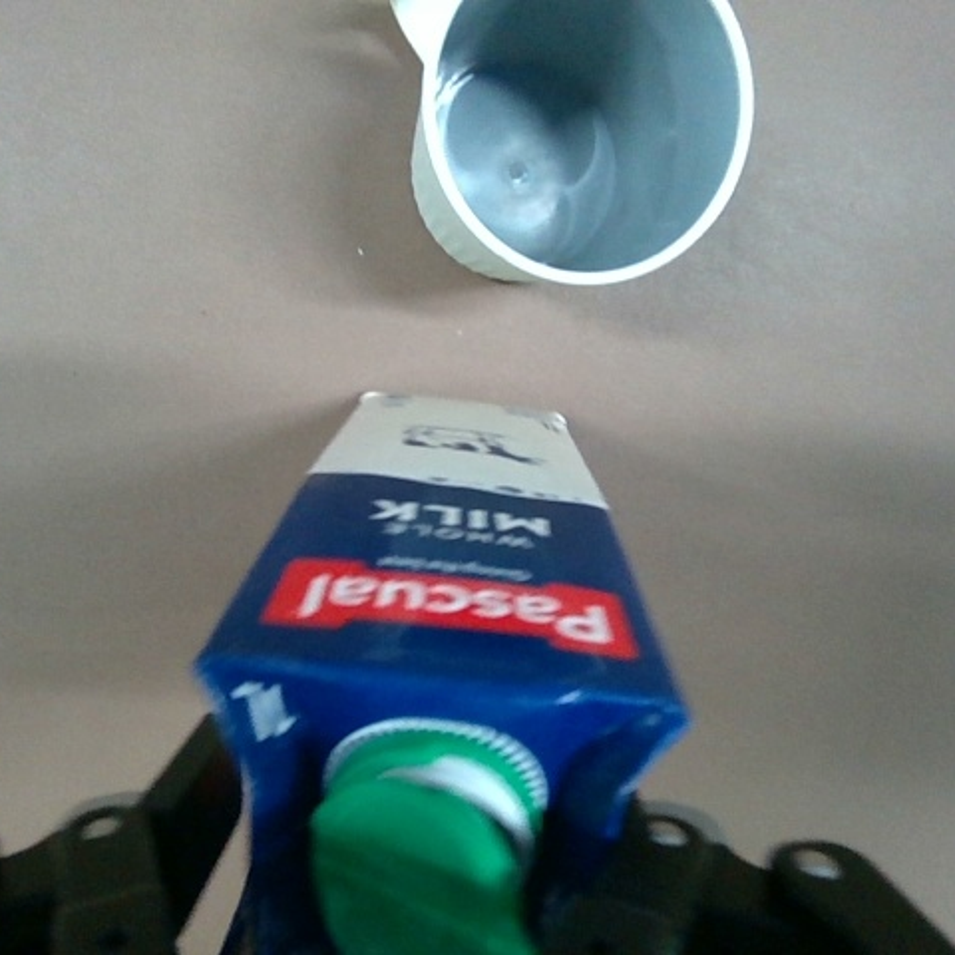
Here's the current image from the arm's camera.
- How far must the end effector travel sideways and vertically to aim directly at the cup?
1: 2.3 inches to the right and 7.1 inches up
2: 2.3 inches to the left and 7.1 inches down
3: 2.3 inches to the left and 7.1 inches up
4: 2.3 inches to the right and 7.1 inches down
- 1
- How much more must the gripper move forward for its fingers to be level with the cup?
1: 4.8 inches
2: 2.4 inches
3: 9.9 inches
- 1
